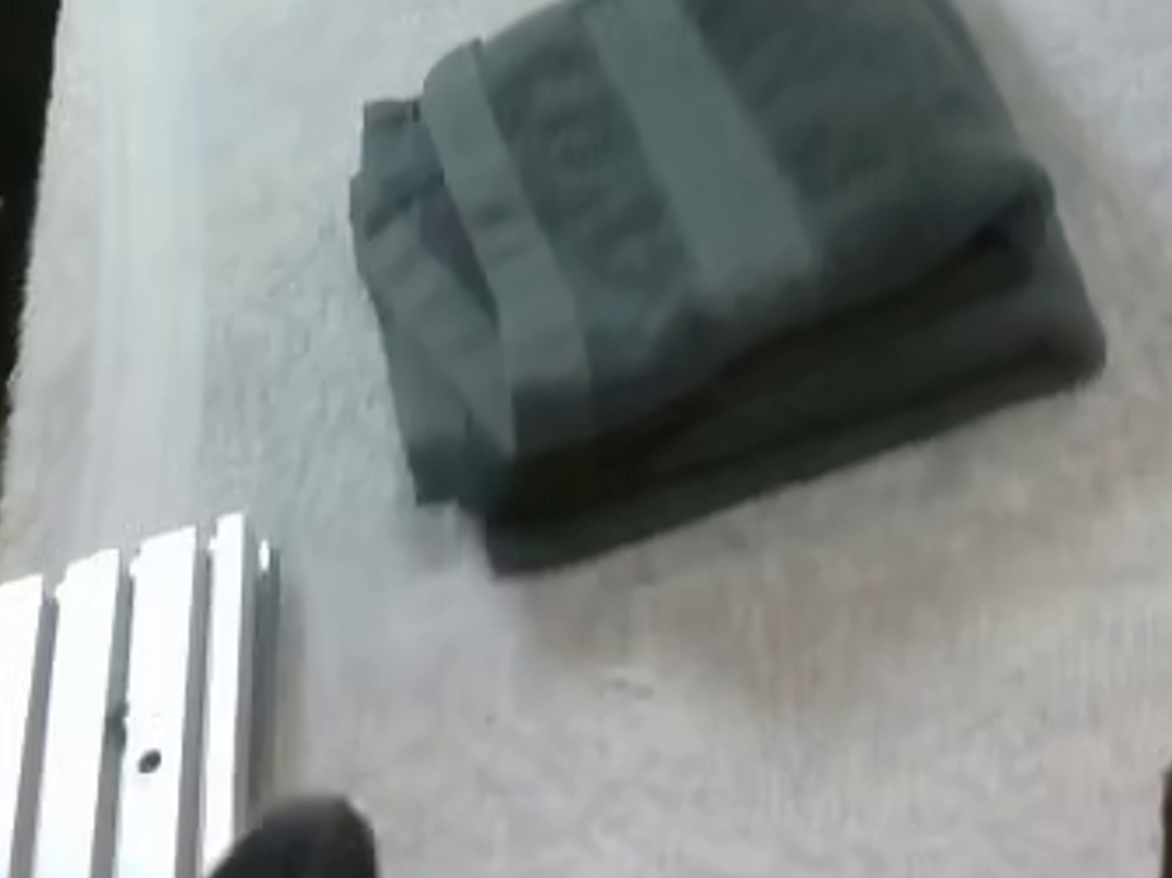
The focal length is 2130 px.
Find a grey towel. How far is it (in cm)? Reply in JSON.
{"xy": [711, 239], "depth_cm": 49.1}
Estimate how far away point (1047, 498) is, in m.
0.443
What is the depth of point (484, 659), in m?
0.454
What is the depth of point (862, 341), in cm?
47.7
